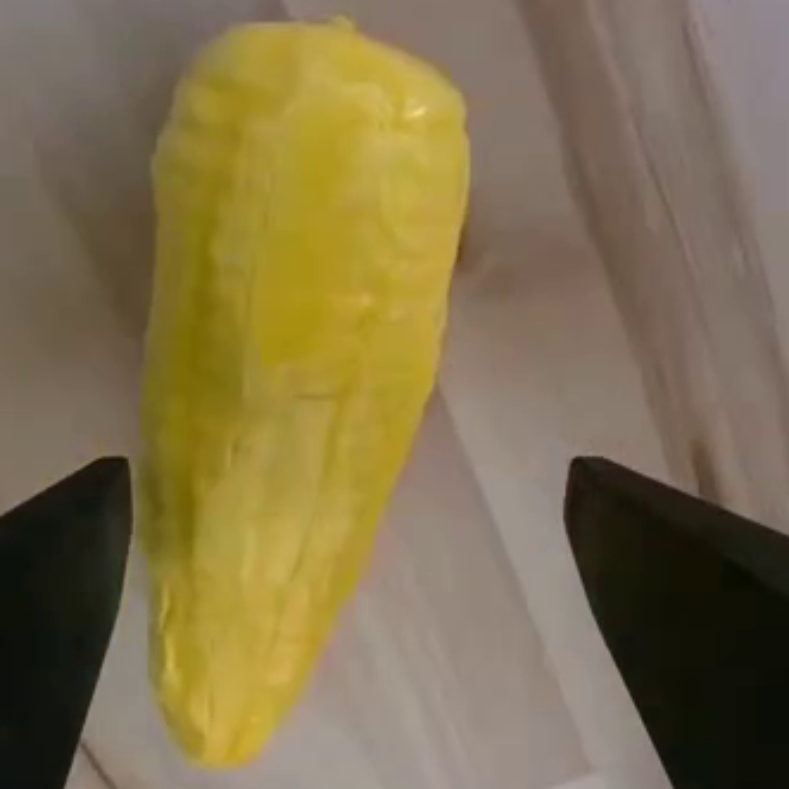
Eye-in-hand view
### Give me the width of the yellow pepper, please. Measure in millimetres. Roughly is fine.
36

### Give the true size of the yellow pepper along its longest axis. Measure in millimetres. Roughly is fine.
96

